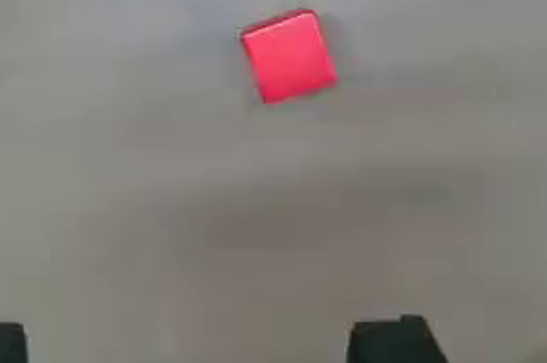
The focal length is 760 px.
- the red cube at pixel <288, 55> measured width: 50 mm
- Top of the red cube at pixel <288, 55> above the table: 95 mm
